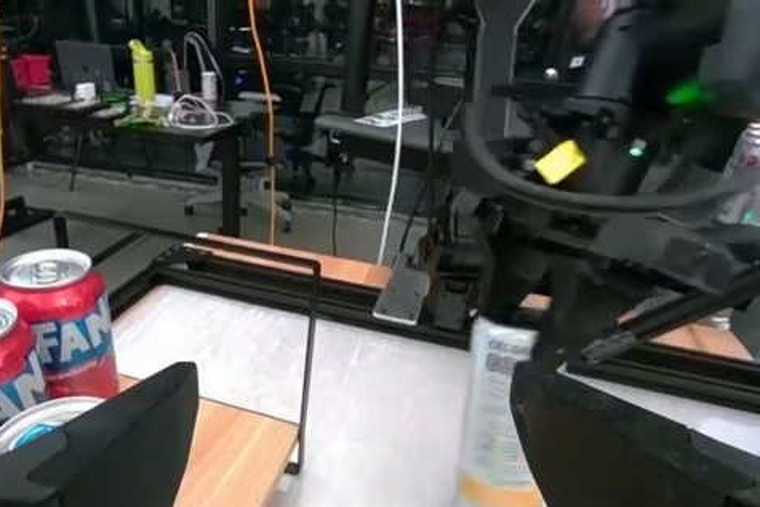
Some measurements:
In the gripper's forward direction, the gap from the tips to the red aluminium Fanta can at (48, 280) measures 18.9 cm.
In the left-right direction, the red aluminium Fanta can at (48, 280) is displaced from the claw by 16.0 cm to the left.
